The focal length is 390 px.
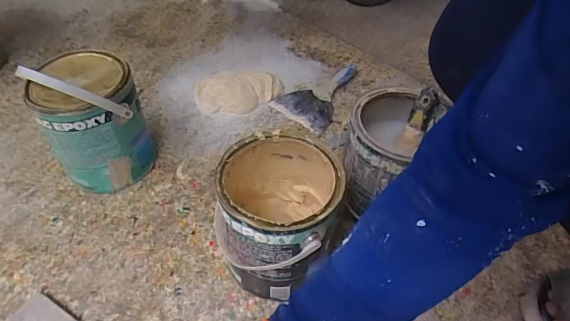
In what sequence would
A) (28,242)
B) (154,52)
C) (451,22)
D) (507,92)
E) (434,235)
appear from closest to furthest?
(507,92) → (434,235) → (451,22) → (28,242) → (154,52)

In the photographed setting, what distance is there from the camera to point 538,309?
0.557 m

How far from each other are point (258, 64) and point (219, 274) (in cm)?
55.1

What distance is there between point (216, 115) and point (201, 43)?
332 millimetres

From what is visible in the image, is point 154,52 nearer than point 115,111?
No

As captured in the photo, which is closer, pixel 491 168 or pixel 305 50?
pixel 491 168

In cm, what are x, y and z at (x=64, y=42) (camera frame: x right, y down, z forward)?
(-60.2, -32.3, 105.5)

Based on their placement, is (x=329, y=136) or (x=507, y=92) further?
(x=329, y=136)

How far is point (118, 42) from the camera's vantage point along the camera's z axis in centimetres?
106.1

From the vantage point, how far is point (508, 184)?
0.277 metres

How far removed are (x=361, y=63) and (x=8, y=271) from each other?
2.783 ft

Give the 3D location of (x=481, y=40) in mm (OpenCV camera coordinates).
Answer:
(217, -133, 434)

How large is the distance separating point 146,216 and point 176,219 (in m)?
0.054

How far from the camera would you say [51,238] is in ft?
2.137

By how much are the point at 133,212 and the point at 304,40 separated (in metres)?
0.655

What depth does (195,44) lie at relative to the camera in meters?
1.074

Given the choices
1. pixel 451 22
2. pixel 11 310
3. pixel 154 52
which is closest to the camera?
pixel 451 22

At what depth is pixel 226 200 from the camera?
47.8 cm

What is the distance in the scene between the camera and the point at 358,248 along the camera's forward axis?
13.09 inches

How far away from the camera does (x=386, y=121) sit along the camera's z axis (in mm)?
682

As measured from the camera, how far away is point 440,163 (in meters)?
0.314

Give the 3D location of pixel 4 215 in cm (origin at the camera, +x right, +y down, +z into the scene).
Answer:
(-49.0, 9.6, 68.2)

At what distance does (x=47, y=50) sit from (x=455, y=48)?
1011mm
